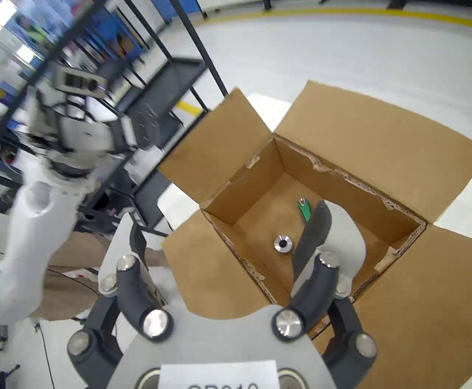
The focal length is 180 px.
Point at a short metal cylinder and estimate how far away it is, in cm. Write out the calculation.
Position in the image: (283, 244)
Opposite edges: (282, 253), (284, 235)
Apparent span = sqrt((284 - 282)^2 + (253 - 235)^2) = 18 px
Actual span ≈ 3.8 cm
Distance from the camera = focal length * actual span / apparent span = 180 * 3.8 / 18 = 38.0 cm
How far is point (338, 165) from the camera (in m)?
0.295
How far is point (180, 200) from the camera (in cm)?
64.2
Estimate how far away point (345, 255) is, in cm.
7.6
